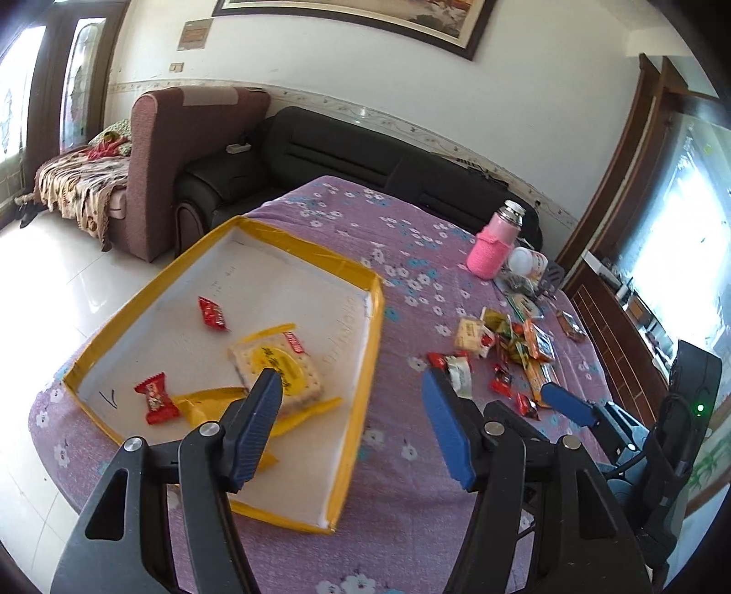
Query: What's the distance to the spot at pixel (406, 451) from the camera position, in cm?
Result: roughly 24.1 cm
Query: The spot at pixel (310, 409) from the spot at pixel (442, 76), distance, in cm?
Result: roughly 187.6 cm
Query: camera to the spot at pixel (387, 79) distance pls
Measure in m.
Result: roughly 1.338 m
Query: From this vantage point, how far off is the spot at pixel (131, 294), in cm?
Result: roughly 108.4 cm
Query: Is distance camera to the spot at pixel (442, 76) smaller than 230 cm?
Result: yes
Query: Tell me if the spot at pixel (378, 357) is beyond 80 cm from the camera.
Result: no
